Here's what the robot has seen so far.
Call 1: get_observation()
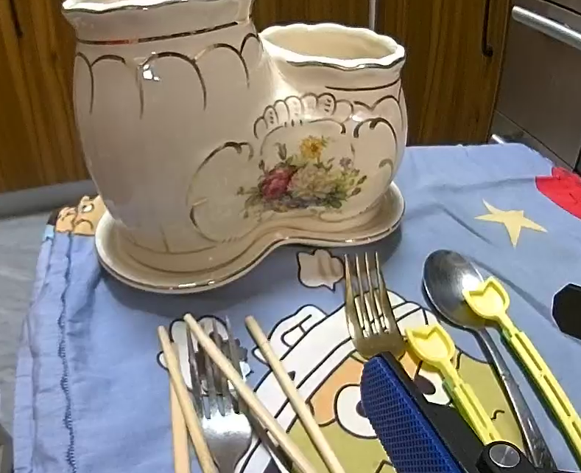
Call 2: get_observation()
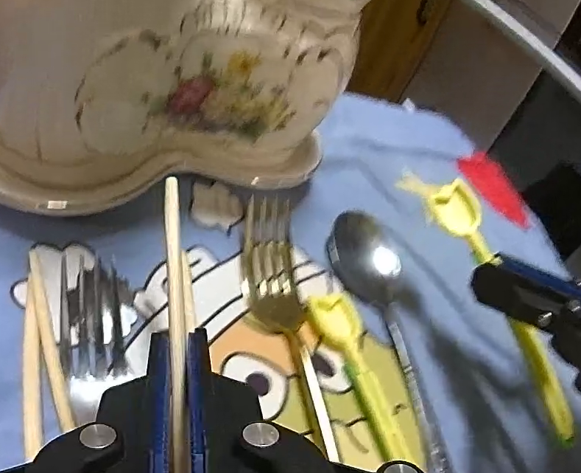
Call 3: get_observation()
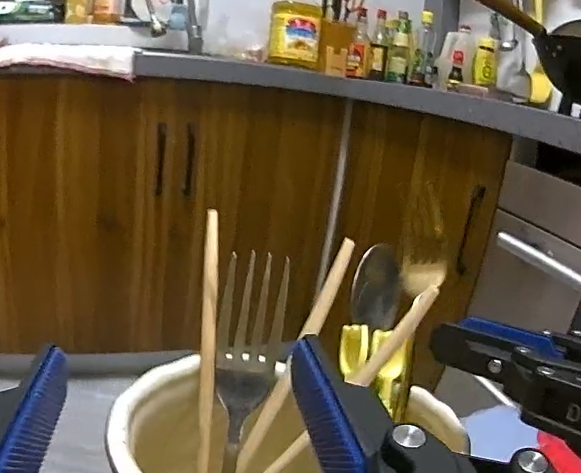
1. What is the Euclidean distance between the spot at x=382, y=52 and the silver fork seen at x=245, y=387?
124.4 centimetres
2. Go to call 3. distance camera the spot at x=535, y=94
109.1 centimetres
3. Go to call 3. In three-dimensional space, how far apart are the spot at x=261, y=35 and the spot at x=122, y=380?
111.4 centimetres
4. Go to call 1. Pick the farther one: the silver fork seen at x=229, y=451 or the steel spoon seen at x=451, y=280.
The steel spoon
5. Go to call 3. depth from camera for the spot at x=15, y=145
75.3 centimetres
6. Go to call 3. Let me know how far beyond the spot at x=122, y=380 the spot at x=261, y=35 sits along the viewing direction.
31.6 centimetres
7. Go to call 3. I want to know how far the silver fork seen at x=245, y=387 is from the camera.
16.2 centimetres
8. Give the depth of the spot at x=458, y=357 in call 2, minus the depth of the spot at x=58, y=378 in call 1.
4.2 centimetres
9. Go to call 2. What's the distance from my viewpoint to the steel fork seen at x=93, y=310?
15.6 centimetres
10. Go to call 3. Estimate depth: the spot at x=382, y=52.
122.2 centimetres
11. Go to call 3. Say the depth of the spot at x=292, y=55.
130.2 centimetres
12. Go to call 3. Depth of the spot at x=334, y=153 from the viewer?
106.7 centimetres
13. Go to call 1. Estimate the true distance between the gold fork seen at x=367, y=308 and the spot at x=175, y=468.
12.6 centimetres
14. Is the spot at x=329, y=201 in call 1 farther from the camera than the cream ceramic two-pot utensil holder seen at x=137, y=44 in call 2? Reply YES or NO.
YES
